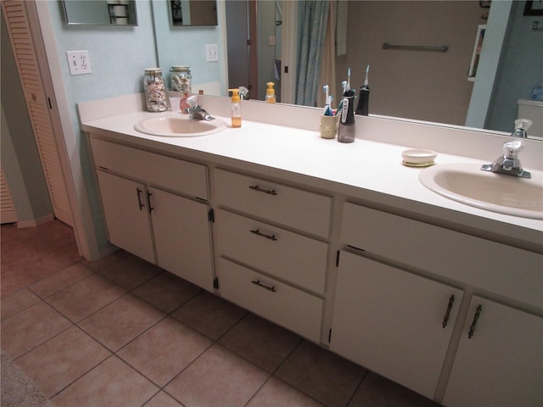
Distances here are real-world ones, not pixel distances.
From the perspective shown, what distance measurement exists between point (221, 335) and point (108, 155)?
1.09 m

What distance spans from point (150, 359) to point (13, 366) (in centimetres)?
57

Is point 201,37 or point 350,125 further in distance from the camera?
point 201,37

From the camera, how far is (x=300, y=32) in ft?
5.82

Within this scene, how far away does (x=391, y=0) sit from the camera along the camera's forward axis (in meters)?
1.55

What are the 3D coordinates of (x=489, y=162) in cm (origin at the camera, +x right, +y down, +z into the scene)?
(82, -16, 144)

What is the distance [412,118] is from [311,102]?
0.48 m

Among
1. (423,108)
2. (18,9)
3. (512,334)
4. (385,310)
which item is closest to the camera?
(512,334)

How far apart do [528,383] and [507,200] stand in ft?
1.85

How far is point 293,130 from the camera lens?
1879 mm

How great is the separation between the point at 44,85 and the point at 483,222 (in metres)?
2.03

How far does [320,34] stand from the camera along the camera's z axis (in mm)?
1712

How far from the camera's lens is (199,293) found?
206 cm

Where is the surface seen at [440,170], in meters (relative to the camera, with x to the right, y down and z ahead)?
(0.58, -0.11, 1.31)

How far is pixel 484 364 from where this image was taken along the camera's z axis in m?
1.17

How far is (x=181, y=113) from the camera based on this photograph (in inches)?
87.8

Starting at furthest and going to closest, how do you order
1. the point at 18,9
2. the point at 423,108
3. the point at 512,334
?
the point at 18,9, the point at 423,108, the point at 512,334

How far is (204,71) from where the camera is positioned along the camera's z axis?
2260 mm

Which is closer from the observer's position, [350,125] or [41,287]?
[350,125]

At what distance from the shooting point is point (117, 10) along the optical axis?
2.05 m

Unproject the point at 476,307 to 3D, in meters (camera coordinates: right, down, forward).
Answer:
(0.60, 0.30, 1.11)

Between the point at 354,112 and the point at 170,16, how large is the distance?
4.33 feet

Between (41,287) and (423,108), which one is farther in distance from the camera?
(41,287)
